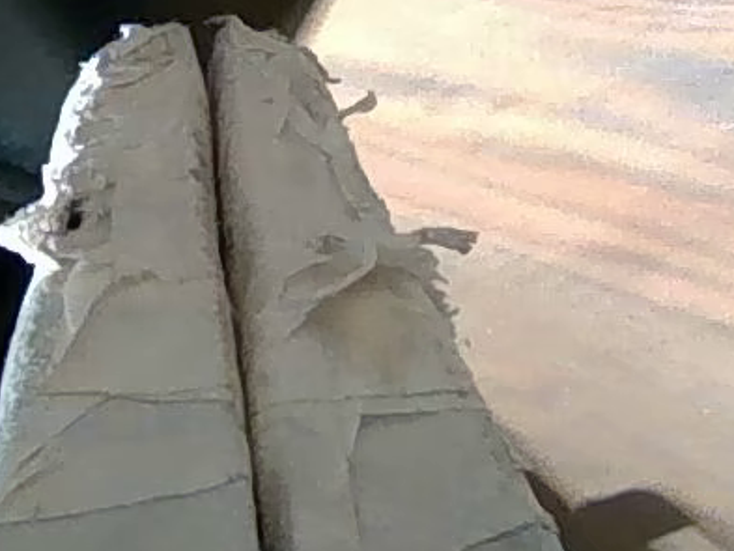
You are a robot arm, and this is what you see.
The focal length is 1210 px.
[request] Give the depth of point (706, 436) relative to the camera.
[reply] The depth is 19.5 inches.
[request] Find the distance between point (733, 157) and the camera.
[reply] Estimated at 14.4 inches.
[request] Give me the direct distance from point (529, 368) to point (559, 2).
[reply] roughly 7.9 inches
[request] When you look at this picture and think about how far things are from the camera, which would you say is nearer, point (529, 368) or point (559, 2)?
[reply] I'd say point (559, 2).
